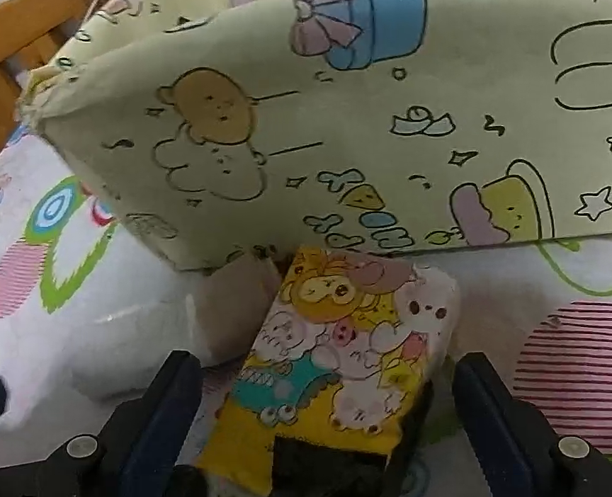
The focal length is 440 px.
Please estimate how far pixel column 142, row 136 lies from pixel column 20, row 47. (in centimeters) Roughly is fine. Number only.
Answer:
73
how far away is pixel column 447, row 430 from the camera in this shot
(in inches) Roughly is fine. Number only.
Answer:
4
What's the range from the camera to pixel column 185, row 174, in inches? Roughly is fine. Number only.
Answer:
5
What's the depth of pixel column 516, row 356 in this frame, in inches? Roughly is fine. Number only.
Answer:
5
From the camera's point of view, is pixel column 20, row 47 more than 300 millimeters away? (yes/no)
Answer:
Yes.
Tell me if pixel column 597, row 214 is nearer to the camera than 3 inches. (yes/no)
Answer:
No.
